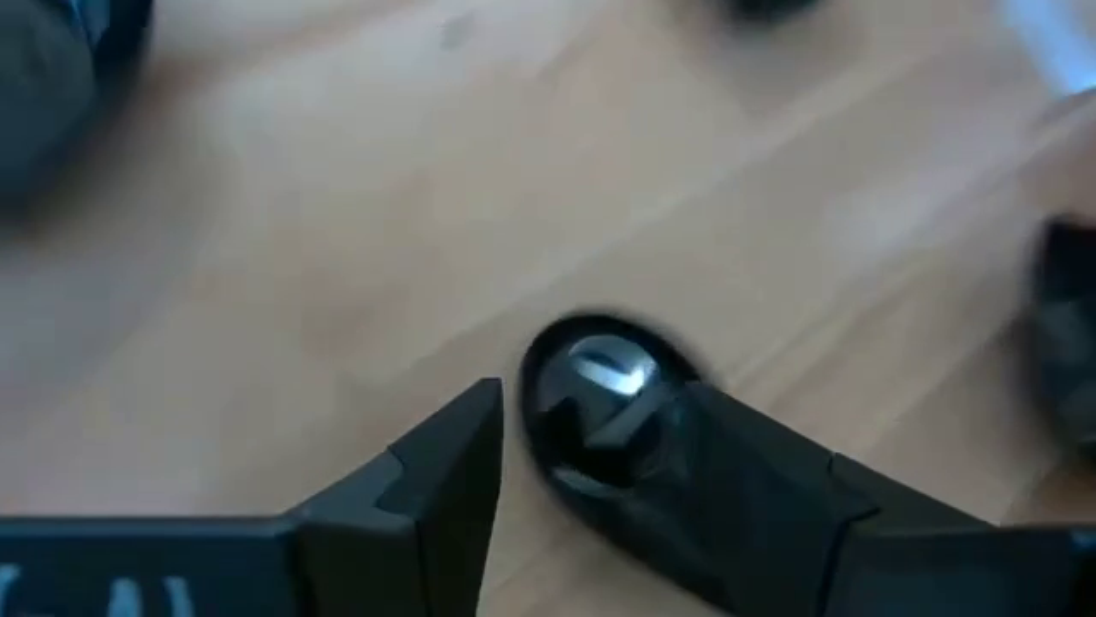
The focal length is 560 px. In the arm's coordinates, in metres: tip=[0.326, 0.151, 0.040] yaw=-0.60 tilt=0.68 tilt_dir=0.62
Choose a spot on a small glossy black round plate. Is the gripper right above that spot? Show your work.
Small glossy black round plate: at (591, 403)
Spot straight below the gripper: (574, 418)
Gap right in the picture ~ 0.004 m
Gap up in the picture ~ 0.004 m
Picture right, in the arm's axes = (cos(yaw), sin(yaw)) = (cos(-0.60), sin(-0.60)) = (0.825, -0.565)
Picture up, in the arm's axes = (-sin(yaw), cos(yaw)) = (0.565, 0.825)
Move = gap right * picture right + gap up * picture up = 0.004 * (0.825, -0.565) + 0.004 * (0.565, 0.825) = (0.006, 0.001) m
Target = tip + move = (0.326, 0.151) + (0.006, 0.001) = (0.332, 0.152) m
Length of the move = sqrt(0.006**2 + 0.001**2) = 0.006 m
Lined up (within 0.02 m)? 0.006 < 0.02, so yes
